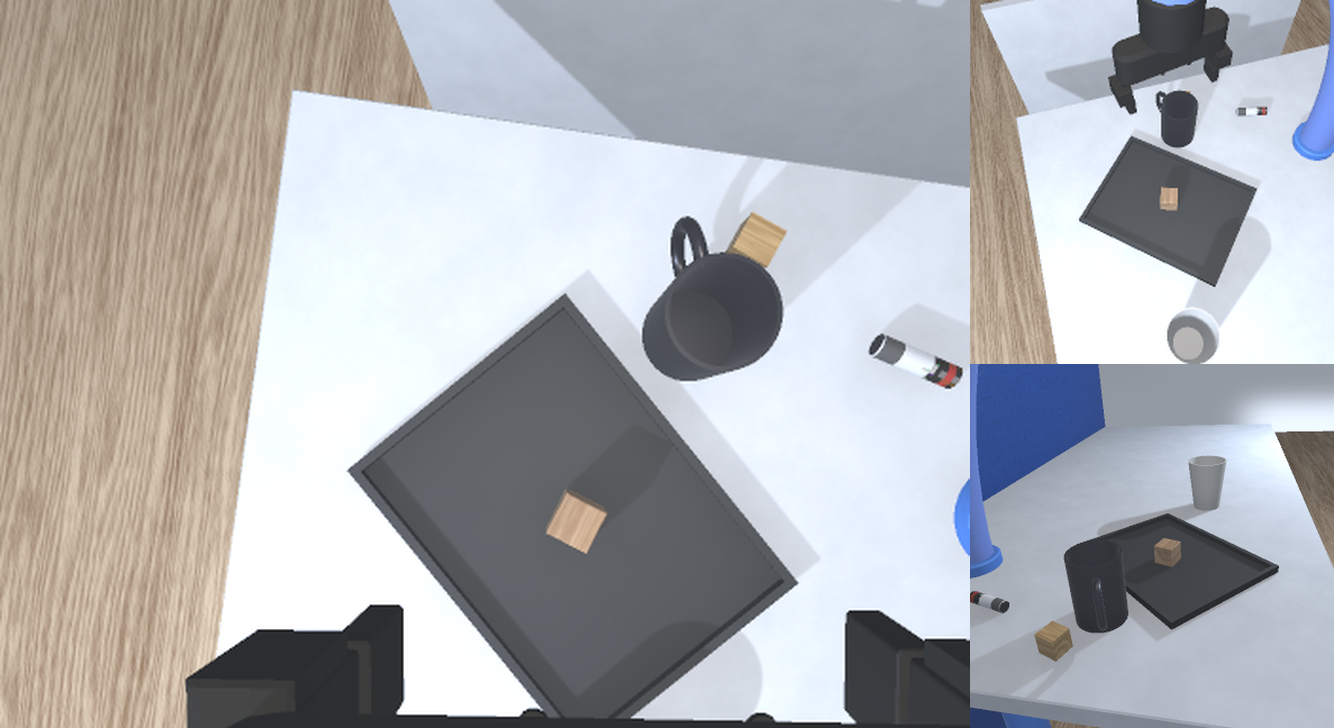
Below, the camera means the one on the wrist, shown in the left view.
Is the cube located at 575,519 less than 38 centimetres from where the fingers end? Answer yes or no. Yes
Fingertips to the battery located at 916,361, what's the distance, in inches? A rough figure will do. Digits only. 16
